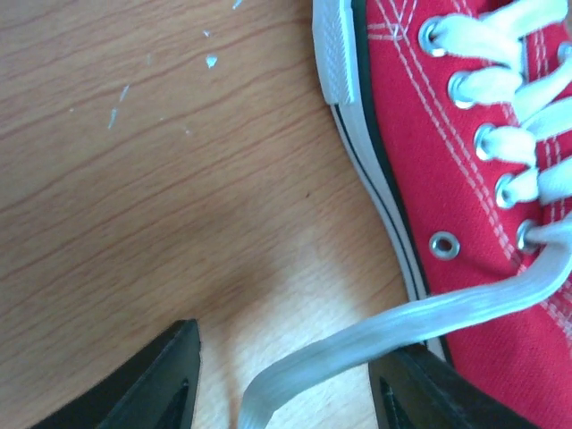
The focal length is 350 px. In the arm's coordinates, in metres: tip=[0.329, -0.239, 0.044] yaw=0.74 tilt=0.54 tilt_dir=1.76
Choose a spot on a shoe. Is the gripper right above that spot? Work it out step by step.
Shoe: at (448, 93)
Where the gripper would land: (285, 342)
Offset right in the picture: about 0.043 m
Offset up in the picture: about 0.068 m
Picture right, in the arm's axes = (cos(yaw), sin(yaw)) = (cos(0.74), sin(0.74)) = (0.738, 0.674)
Picture up, in the arm's axes = (-sin(yaw), cos(yaw)) = (-0.674, 0.738)
Move = offset right * picture right + offset up * picture up = 0.043 * (0.738, 0.674) + 0.068 * (-0.674, 0.738) = (-0.014, 0.079) m
Goal = tip + move = (0.329, -0.239) + (-0.014, 0.079) = (0.315, -0.160) m
Length of the move = sqrt((-0.014)^2 + 0.079^2) = 0.080 m
Lined up (within 0.02 m)? 0.080 >= 0.02, so no
